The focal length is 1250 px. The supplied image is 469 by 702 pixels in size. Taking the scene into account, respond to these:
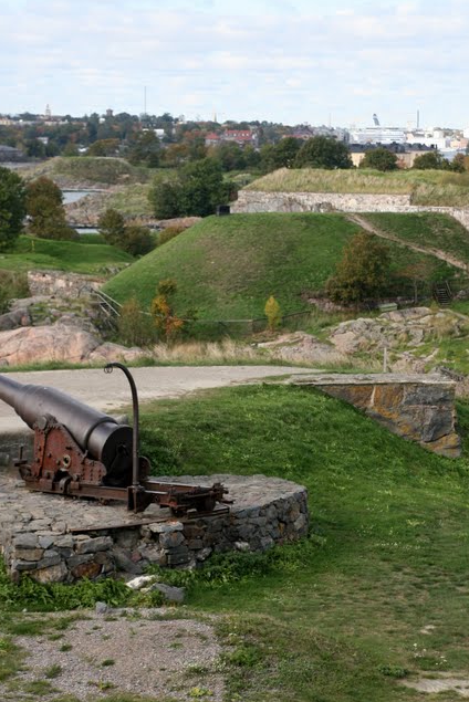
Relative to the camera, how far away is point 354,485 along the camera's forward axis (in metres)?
15.7

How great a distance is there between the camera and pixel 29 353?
2926 centimetres

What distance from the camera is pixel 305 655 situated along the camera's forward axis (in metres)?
9.38

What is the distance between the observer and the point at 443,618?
1114 cm

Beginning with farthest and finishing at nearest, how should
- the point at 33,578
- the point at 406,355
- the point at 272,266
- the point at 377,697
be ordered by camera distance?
the point at 272,266
the point at 406,355
the point at 33,578
the point at 377,697

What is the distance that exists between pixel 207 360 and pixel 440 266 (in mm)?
32719

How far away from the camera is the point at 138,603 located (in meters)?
10.7

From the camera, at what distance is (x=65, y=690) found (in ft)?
28.2

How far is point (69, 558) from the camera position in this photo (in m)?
11.1

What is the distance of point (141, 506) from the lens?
39.4 feet

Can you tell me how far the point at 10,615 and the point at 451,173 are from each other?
61.3 metres

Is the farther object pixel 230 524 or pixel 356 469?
pixel 356 469

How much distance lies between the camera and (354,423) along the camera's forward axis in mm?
18065

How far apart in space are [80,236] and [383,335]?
3381cm

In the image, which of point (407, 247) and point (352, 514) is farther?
point (407, 247)

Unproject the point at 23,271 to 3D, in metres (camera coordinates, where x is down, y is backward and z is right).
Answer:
(-3.05, -48.01, -8.05)

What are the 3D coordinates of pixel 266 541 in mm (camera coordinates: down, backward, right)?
(1919, -12589, 318)

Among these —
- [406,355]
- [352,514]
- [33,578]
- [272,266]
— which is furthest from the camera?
[272,266]

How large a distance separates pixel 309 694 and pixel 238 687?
0.50 meters

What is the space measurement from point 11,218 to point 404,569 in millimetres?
48455

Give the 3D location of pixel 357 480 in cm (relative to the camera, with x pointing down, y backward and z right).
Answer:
(166, -1594, 158)

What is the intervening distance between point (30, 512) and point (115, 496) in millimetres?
830
